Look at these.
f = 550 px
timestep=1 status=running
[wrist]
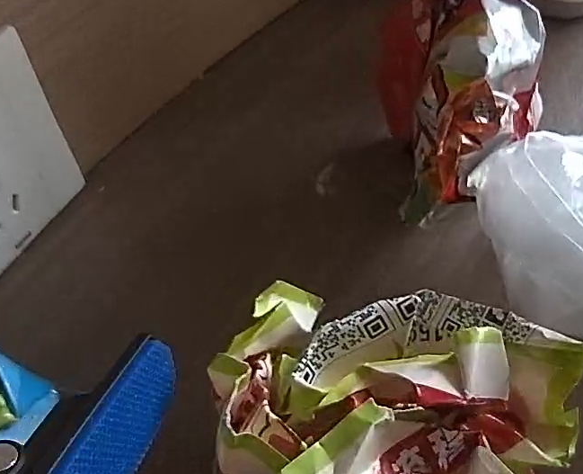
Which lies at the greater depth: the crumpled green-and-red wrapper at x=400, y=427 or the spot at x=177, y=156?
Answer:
It's the spot at x=177, y=156.
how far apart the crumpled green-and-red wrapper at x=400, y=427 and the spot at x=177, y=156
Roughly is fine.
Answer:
That's roughly 0.18 m.
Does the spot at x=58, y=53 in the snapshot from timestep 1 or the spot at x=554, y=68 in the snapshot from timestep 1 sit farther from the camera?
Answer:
That's the spot at x=554, y=68 in the snapshot from timestep 1.
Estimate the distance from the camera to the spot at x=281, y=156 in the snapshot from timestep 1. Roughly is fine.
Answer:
The depth is 0.24 m.
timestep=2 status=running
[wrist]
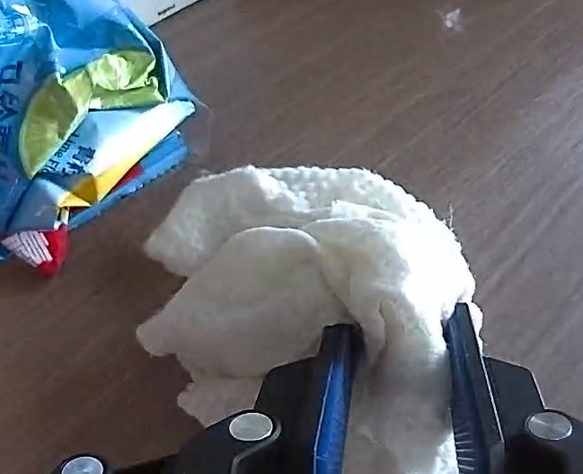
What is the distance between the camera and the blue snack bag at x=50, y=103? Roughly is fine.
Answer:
0.14 m, roughly.
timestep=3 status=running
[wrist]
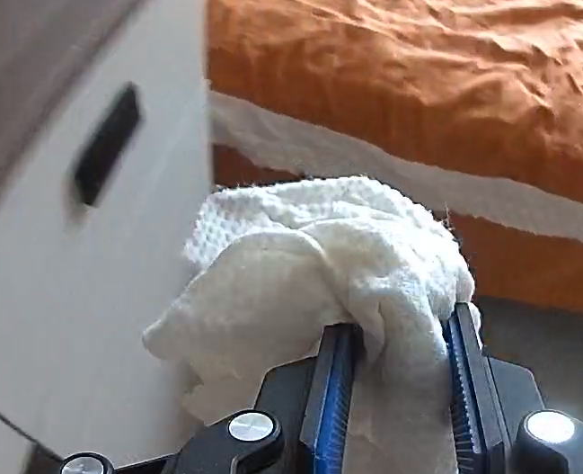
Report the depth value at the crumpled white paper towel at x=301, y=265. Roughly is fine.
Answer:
I'd say 0.12 m.
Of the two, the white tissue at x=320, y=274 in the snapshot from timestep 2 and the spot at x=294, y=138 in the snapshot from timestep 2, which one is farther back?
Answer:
I'd go with the spot at x=294, y=138 in the snapshot from timestep 2.
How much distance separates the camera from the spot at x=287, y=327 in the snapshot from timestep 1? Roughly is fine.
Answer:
Estimated at 0.12 m.
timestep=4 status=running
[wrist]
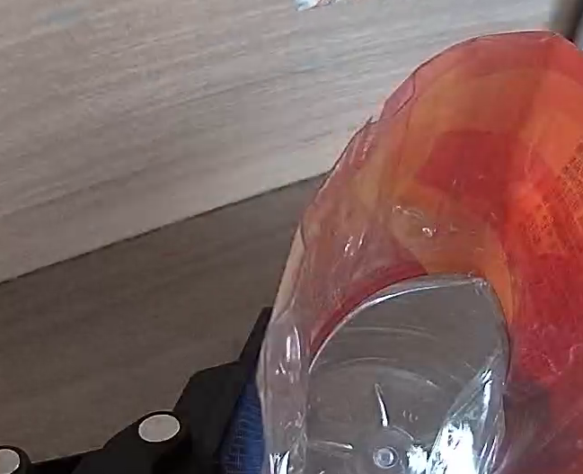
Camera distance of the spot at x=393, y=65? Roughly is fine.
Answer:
Close to 0.20 m.
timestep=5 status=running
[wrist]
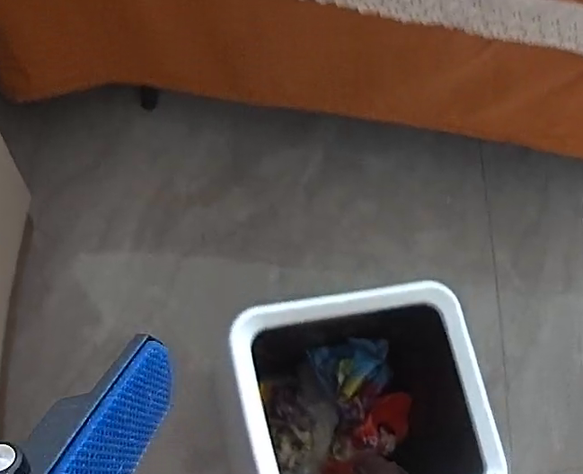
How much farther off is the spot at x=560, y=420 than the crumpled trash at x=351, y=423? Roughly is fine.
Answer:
0.16 m farther.
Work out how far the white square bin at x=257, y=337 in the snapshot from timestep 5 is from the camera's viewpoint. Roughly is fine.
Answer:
The depth is 0.46 m.
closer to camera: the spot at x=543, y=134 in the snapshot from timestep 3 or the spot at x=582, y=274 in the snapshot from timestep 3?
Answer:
the spot at x=543, y=134 in the snapshot from timestep 3
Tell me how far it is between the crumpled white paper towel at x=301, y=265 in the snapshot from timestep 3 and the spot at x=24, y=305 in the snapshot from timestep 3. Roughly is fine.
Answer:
Looks like 0.20 m.
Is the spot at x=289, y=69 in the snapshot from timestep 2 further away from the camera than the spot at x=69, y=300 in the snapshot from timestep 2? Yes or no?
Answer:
yes
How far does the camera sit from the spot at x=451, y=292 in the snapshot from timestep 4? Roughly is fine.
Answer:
I'd say 0.08 m.
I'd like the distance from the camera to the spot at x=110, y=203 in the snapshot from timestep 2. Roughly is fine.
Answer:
That's 0.18 m.
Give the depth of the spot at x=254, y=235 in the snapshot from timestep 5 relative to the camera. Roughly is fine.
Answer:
Roughly 0.80 m from the viewpoint.
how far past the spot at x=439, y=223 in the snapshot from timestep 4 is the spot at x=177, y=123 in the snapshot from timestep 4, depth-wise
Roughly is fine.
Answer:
0.11 m behind.
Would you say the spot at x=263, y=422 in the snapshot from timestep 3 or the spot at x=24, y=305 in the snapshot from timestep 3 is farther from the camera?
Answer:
the spot at x=24, y=305 in the snapshot from timestep 3
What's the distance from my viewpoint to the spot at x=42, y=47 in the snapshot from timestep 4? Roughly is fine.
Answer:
Its depth is about 0.14 m.
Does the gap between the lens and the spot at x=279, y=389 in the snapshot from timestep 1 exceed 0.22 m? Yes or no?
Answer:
no
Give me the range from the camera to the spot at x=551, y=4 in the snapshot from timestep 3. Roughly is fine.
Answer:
Estimated at 0.79 m.
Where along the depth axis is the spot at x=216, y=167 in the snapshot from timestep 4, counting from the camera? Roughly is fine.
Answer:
Looks like 0.20 m.
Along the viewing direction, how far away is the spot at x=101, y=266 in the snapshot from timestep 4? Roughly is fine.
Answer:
Approximately 0.20 m.
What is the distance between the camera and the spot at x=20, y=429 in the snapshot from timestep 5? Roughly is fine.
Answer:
The spot at x=20, y=429 in the snapshot from timestep 5 sits about 0.64 m away.
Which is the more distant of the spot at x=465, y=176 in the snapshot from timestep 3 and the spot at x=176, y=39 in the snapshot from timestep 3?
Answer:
That would be the spot at x=465, y=176 in the snapshot from timestep 3.
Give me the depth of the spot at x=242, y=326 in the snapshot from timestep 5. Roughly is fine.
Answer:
That's 0.45 m.
